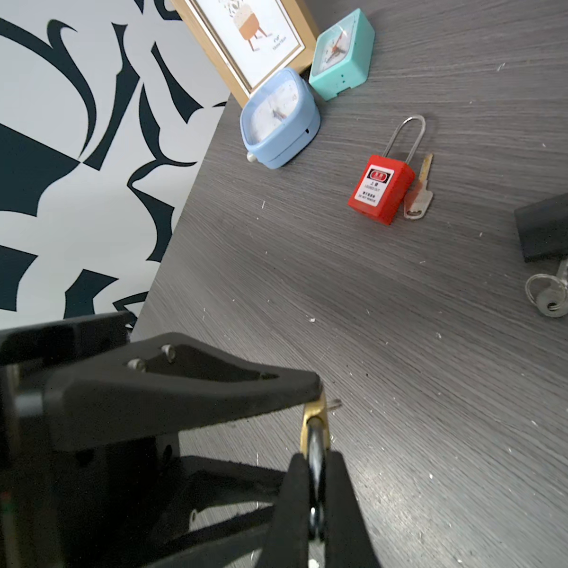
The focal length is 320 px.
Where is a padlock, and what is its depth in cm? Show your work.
Position in the image: (386, 180)
Edge pixels: (373, 155), (414, 176)
Size in the image = sqrt((414 - 373)^2 + (176 - 155)^2) = 46 px
Physical size ≈ 3.9 cm
Depth = focal length * physical size / size in the image = 320 * 3.9 / 46 = 27.1 cm
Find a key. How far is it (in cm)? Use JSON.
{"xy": [417, 198], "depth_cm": 25.5}
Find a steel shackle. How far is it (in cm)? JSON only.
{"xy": [417, 117], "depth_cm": 26.4}
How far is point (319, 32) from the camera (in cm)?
38.1
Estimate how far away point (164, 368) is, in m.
0.124
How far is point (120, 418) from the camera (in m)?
0.093
